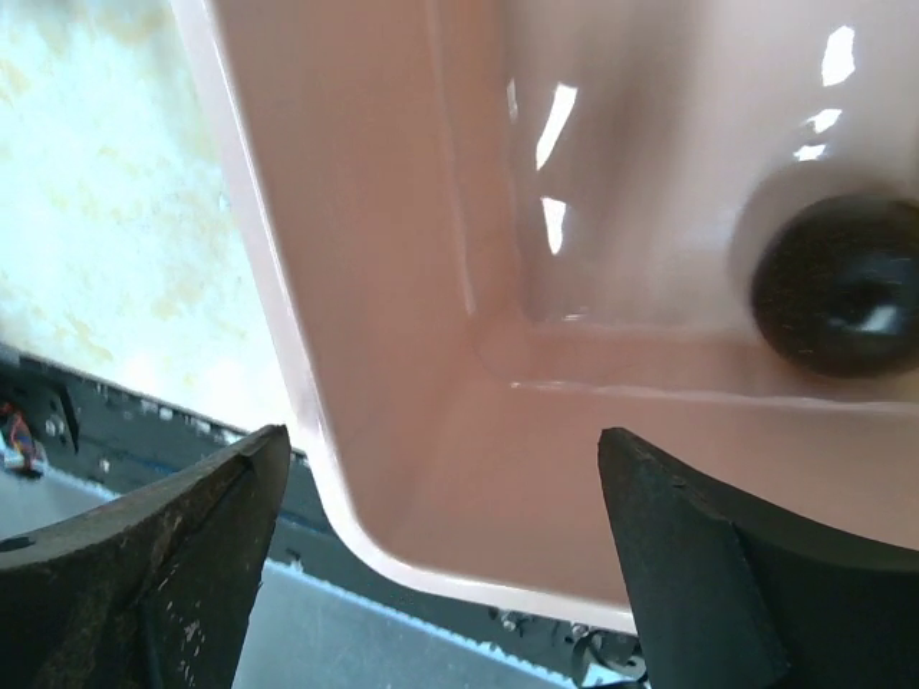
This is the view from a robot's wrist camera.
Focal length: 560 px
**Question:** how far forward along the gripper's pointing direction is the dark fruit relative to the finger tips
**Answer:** 4.6 centimeters

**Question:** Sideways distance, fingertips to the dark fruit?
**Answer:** right 12.4 centimeters

